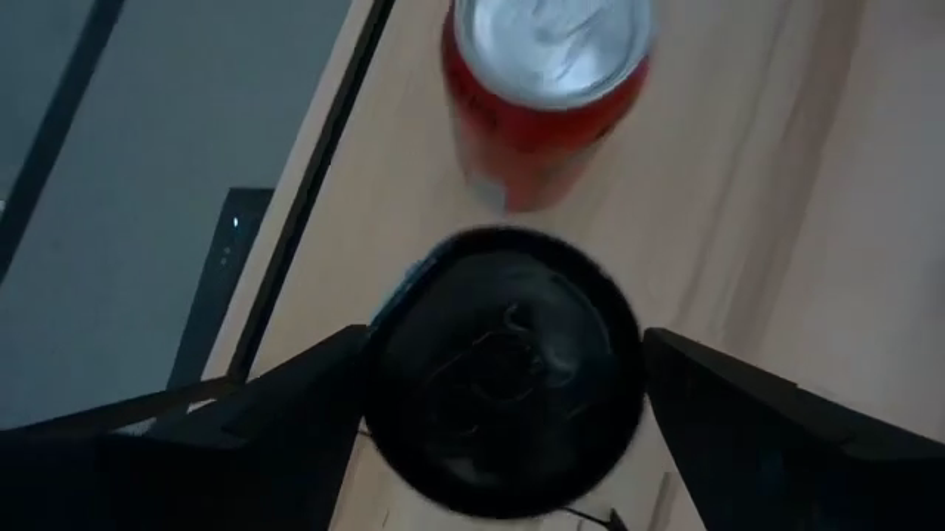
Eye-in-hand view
[request] Compute the distance between the fingertips and the red canned beverage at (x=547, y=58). [m] Return JSON.
[reply] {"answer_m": 0.077}
